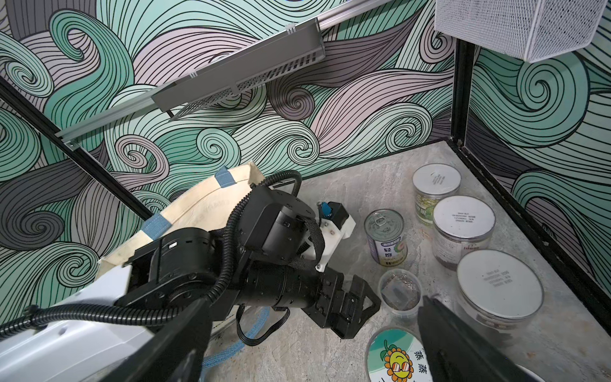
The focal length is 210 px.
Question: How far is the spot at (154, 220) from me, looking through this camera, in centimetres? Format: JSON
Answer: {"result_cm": 41.6}

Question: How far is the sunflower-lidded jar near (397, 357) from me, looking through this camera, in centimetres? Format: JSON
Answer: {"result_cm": 27.6}

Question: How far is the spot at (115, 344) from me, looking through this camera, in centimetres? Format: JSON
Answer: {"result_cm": 16.4}

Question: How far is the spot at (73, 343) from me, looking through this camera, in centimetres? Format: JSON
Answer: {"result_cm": 15.4}

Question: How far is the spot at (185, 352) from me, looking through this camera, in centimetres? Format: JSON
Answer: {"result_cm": 8.2}

